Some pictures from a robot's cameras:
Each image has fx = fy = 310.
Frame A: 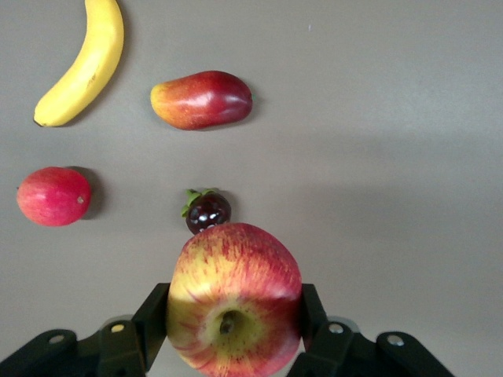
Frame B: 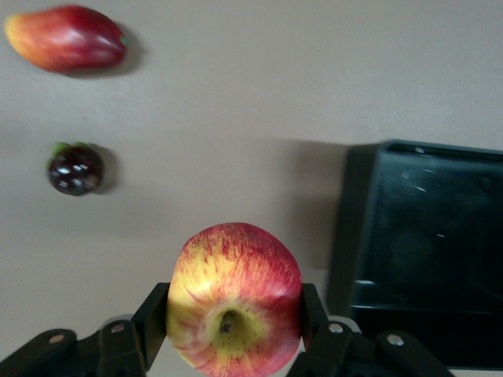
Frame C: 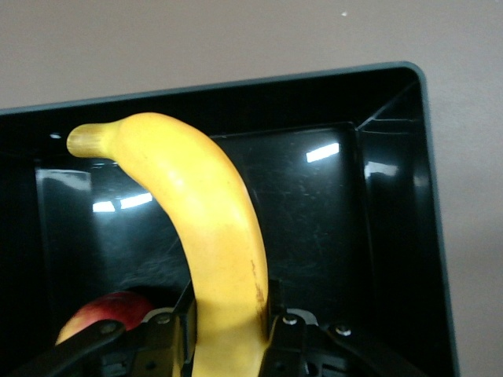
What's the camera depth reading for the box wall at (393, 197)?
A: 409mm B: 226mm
B
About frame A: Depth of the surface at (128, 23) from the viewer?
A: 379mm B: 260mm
A
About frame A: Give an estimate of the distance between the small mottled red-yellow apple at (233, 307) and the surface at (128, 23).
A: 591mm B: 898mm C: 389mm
C
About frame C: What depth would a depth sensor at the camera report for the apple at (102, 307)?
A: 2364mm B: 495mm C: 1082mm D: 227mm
D
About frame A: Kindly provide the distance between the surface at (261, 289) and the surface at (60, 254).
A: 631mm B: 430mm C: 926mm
B
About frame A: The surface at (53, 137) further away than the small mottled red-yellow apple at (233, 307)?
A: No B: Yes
B
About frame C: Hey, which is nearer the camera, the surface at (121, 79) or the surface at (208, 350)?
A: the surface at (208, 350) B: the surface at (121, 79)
A
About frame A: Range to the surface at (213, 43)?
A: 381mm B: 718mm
A
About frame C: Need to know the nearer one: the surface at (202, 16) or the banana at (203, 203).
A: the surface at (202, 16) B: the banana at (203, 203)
B
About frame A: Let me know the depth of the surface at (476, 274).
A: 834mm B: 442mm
B
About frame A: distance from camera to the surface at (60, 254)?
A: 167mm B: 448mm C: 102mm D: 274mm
B
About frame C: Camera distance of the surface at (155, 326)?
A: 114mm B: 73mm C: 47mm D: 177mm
A
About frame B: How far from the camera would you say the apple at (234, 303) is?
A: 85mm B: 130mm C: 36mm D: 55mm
B
